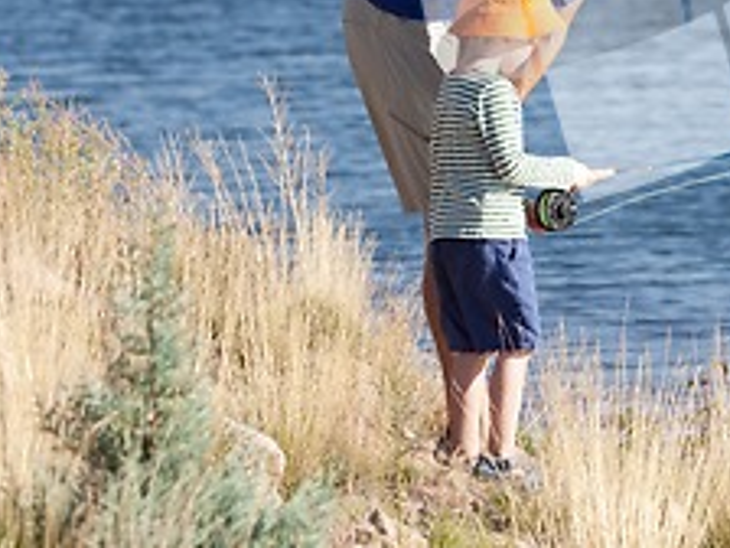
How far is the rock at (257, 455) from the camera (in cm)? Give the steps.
Edges: (226, 422), (284, 476)
True size ≈ 18.7 cm
Size in the image = √((284 − 226)² + (476 − 422)²) = 79 px
Focal length ≈ 5960 px
Depth = focal length × true size / size in the image = 5960 × 18.7 / 79 = 1410.8 cm
